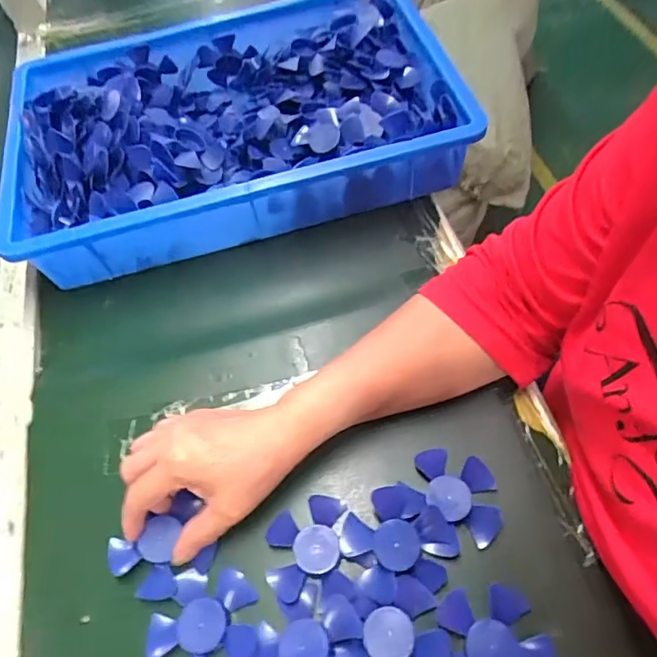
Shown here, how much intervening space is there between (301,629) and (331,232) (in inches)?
13.05

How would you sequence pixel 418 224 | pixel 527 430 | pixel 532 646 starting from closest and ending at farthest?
pixel 532 646
pixel 527 430
pixel 418 224

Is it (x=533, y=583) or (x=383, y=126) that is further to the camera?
(x=383, y=126)

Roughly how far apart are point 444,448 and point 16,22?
798 mm

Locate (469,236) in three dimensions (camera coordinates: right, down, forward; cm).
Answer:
(27.4, -17.8, 100.4)

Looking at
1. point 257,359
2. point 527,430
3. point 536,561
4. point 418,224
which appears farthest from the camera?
point 418,224

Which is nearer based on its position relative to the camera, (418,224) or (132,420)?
(132,420)

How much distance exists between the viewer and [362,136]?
479 millimetres

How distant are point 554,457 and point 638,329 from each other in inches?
5.35

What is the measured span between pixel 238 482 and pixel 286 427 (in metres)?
0.046

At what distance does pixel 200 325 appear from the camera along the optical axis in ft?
1.524

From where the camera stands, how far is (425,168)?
1.533ft

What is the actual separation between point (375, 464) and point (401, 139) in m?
0.279

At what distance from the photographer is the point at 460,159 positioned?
0.480 m

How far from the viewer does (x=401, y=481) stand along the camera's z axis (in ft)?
1.229

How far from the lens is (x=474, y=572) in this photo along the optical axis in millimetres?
340

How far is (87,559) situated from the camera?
364 mm

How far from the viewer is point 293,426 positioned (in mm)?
345

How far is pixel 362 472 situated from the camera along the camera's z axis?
38.5 centimetres

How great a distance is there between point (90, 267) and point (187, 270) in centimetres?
8.7

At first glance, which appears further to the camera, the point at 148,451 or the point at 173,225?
the point at 173,225

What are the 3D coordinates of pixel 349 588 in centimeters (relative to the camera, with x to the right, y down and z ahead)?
(1.4, 17.2, 34.1)

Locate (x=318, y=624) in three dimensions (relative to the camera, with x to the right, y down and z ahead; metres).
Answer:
(-0.006, 0.188, 0.327)
